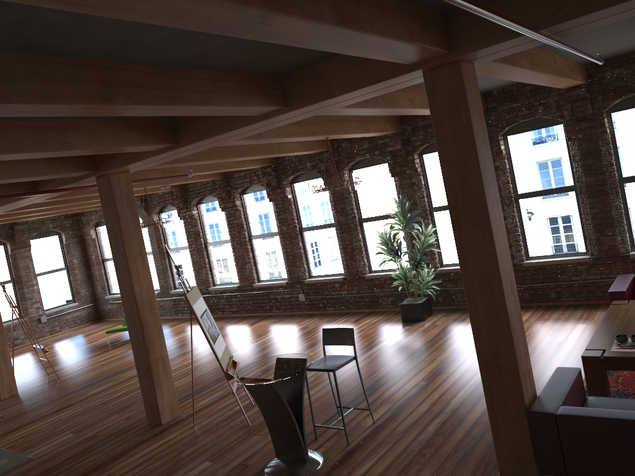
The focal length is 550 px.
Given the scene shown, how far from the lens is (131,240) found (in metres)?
6.61

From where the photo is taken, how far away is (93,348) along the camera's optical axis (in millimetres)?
12060

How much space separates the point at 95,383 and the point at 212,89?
7.01 meters

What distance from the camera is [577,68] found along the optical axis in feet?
23.4

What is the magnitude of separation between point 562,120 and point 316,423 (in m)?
5.43

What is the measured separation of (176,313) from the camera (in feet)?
45.4

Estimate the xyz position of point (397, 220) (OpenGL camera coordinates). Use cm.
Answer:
(129, -13, -886)

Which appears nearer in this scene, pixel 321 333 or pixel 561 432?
pixel 561 432

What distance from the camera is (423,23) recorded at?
11.3 feet

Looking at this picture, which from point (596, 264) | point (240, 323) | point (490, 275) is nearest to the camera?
point (490, 275)

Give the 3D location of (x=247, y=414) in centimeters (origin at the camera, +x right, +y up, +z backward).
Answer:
(-82, -236, -640)

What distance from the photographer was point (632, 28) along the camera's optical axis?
5.64m

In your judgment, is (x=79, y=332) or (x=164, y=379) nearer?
(x=164, y=379)

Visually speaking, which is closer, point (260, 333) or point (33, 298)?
point (260, 333)

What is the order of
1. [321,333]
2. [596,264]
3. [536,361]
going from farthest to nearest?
1. [321,333]
2. [596,264]
3. [536,361]

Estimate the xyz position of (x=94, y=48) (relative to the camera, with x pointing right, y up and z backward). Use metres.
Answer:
(-1.23, 0.91, -3.03)

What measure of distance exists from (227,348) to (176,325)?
664 centimetres

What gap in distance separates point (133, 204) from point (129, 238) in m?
0.42

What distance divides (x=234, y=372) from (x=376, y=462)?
212 cm

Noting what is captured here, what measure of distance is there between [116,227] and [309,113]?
9.93 ft

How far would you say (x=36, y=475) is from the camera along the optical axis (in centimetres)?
588

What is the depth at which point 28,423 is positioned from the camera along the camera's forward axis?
305 inches

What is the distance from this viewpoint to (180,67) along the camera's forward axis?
3739 mm
